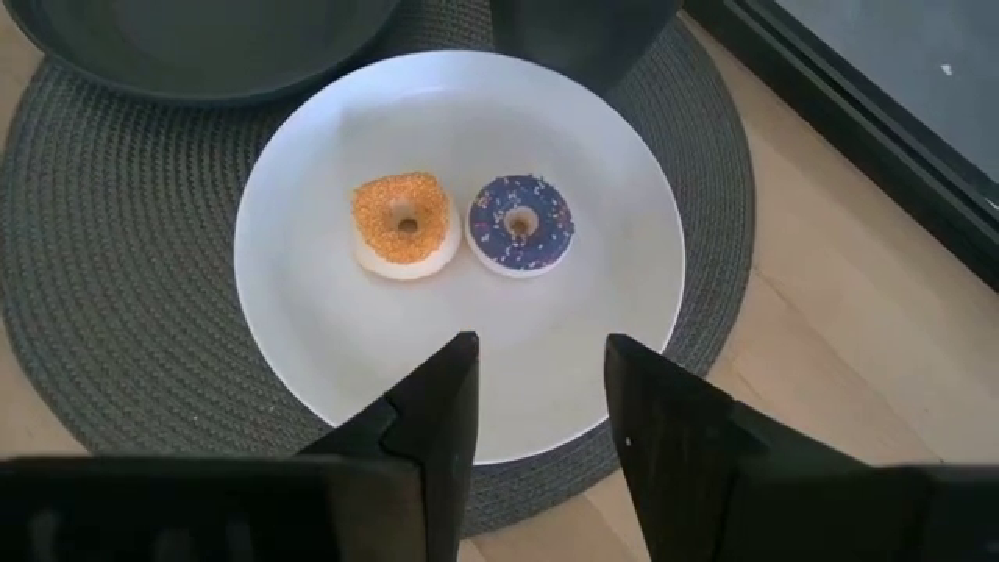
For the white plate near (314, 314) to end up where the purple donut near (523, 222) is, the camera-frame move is 9.2 centimeters to the right, 4.1 centimeters up and 1.2 centimeters forward.
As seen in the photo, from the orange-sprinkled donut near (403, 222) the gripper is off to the right.
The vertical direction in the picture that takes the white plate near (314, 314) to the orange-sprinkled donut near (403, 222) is up.
